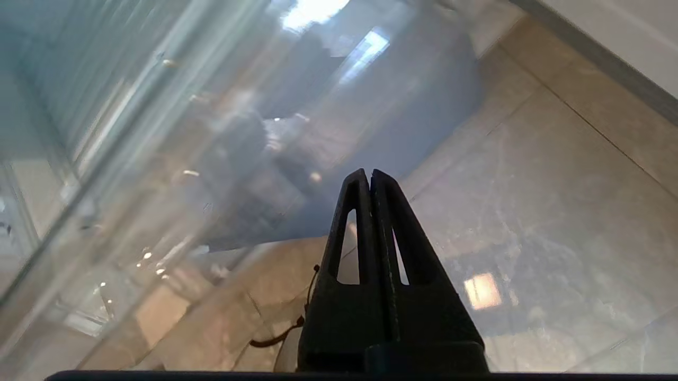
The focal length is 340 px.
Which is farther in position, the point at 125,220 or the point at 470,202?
the point at 470,202

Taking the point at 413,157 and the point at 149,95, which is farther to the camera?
the point at 413,157

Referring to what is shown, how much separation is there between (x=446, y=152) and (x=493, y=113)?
0.585ft

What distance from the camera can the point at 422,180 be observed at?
1.11 m

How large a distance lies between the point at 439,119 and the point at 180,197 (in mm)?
816

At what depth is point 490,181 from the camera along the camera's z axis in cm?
102.9

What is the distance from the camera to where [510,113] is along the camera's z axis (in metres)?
1.01

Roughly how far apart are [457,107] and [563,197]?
0.39 metres

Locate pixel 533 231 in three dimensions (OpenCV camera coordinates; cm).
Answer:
(54.3, 11.1, 94.8)

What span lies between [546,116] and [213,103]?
0.94 meters

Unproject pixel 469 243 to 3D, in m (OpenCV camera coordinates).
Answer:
(0.398, 0.158, 1.038)

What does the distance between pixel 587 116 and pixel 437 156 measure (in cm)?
41.4

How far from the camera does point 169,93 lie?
422 millimetres

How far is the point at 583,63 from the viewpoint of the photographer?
938 millimetres

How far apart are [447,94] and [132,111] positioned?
32.98 inches

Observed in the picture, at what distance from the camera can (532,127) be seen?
98.8 centimetres

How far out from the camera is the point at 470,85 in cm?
103.7

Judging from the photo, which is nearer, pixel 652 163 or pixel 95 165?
pixel 95 165

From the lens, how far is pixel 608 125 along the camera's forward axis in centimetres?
87.1

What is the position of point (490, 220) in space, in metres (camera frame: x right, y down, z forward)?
(0.453, 0.085, 1.014)

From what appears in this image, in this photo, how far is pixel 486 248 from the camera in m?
1.01
